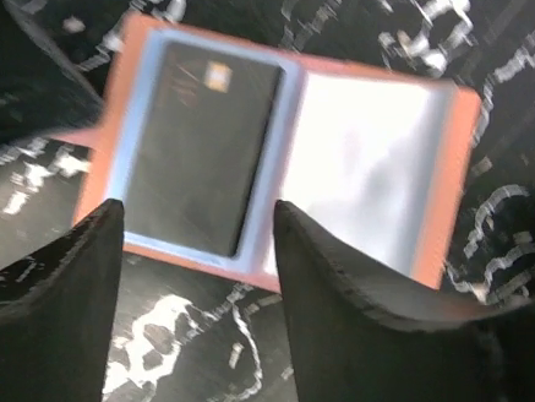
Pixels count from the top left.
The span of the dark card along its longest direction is 3.3 inches.
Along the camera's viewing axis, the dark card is 8.2 inches out.
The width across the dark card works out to 2.1 inches.
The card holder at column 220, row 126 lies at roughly 8.3 inches from the camera.
